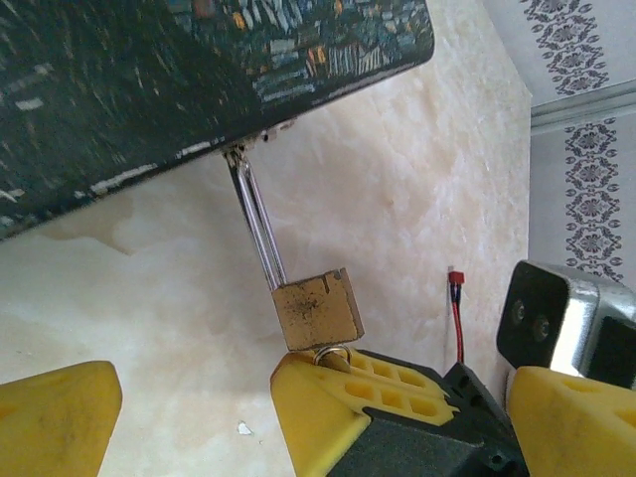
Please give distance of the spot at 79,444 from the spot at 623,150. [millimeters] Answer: Estimated: 782mm.
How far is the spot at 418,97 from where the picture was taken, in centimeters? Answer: About 35.8cm from the camera.
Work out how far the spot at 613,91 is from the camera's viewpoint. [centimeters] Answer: The spot at 613,91 sits about 62.0cm away.
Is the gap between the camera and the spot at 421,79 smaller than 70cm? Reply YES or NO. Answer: YES.
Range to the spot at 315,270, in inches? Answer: About 9.5in.
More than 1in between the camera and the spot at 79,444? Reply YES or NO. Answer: YES.
